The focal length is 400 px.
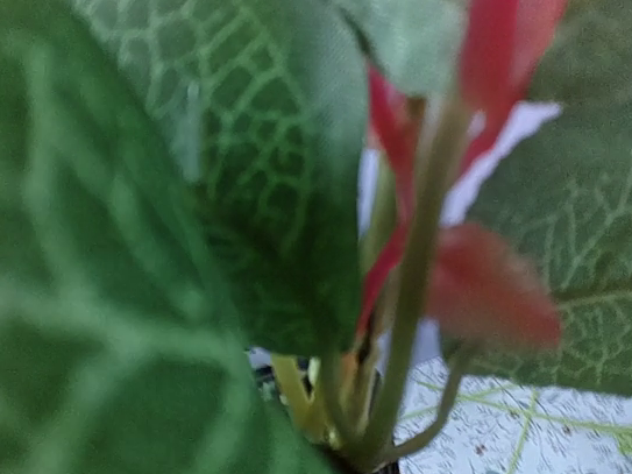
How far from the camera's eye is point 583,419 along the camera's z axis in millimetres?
419

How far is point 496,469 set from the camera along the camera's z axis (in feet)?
1.404

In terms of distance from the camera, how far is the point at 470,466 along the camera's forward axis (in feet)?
1.484

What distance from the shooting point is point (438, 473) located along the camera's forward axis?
0.467m

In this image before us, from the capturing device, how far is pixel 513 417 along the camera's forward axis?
0.490 metres

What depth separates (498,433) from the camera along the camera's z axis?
0.478 meters

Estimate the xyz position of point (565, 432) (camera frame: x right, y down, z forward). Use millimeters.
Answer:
(337, 265, 419)

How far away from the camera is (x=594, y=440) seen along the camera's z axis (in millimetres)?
383

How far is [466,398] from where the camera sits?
0.569m

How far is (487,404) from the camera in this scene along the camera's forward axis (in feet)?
1.767
